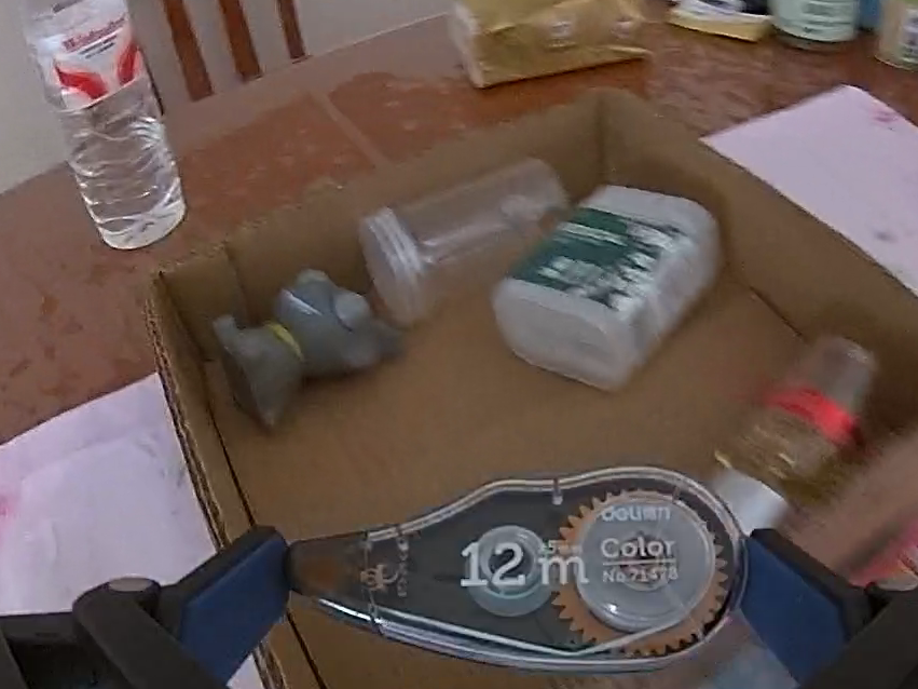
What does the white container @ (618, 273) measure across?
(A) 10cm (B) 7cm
(B) 7cm
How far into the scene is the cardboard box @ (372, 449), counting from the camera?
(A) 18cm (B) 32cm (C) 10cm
(B) 32cm
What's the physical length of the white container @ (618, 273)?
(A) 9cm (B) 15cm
(A) 9cm
